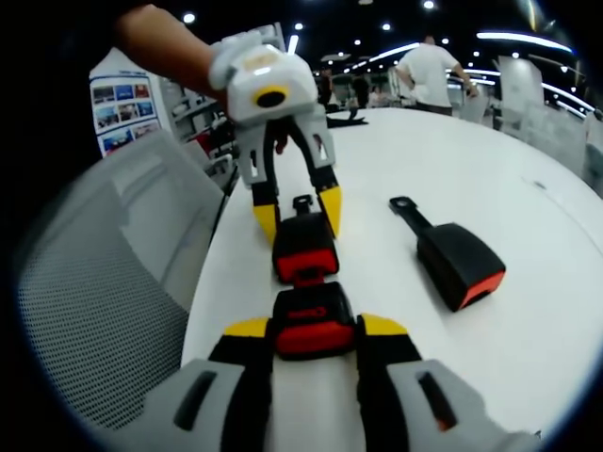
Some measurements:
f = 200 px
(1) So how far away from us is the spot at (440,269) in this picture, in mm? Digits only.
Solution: 117
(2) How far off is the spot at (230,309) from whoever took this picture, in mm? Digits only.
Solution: 153
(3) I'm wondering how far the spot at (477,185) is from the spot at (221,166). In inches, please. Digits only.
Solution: 90.7
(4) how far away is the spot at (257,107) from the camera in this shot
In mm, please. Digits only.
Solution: 126
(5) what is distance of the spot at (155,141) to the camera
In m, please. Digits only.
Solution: 0.235
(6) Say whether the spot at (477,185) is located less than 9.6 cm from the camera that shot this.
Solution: No.
